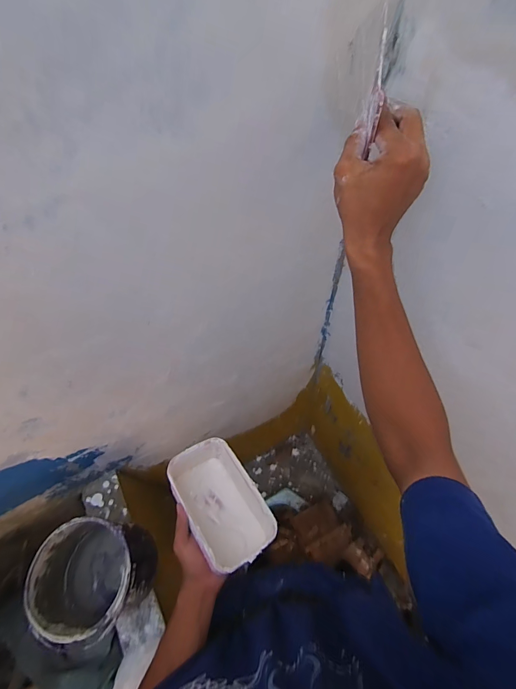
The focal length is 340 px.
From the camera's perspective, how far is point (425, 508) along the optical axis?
0.289 meters

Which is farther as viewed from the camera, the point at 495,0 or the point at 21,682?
the point at 21,682

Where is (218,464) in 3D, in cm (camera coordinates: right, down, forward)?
(-7.3, 22.2, 62.6)

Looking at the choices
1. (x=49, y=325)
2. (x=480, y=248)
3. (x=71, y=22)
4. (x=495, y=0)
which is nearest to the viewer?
(x=71, y=22)

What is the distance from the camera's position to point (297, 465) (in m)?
1.540

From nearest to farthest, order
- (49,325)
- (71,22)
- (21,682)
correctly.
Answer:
(71,22) < (49,325) < (21,682)

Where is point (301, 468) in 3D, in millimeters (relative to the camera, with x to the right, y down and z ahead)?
(199, 565, 1534)

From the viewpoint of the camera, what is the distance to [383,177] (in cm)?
29.3

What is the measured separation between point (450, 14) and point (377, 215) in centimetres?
18.2

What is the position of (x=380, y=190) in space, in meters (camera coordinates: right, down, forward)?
(0.109, -0.136, 0.298)

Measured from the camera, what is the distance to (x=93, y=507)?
0.821 metres

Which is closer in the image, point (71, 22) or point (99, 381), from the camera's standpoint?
point (71, 22)

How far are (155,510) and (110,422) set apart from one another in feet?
1.012

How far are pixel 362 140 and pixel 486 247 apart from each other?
0.178m

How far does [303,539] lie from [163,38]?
60.84 inches

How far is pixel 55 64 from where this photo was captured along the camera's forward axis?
9.59 inches

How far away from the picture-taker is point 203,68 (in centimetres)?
29.1

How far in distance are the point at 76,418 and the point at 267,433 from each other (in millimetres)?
1072

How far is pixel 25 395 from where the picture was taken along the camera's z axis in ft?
1.600

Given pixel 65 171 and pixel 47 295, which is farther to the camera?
pixel 47 295

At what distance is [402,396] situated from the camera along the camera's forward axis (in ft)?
1.129

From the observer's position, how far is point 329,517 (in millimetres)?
1387

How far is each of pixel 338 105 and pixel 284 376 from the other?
0.655 meters
